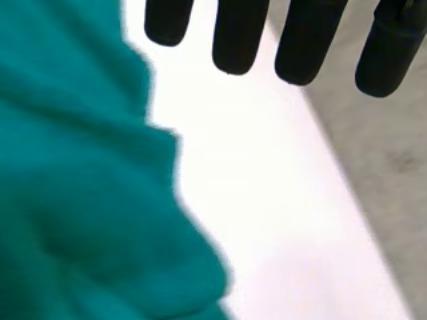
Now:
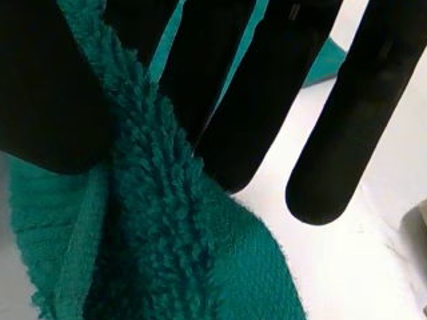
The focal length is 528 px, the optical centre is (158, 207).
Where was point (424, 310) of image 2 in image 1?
out of view
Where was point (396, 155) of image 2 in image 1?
out of view
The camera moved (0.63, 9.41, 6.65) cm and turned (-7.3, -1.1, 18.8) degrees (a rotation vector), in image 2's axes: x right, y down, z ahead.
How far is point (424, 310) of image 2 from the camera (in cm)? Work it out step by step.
Match in image 1: out of view, so can't triangulate
Estimated depth ≈ 26.2 cm
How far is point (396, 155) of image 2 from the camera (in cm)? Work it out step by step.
Match in image 1: out of view, so can't triangulate
Estimated depth ≈ 34.7 cm
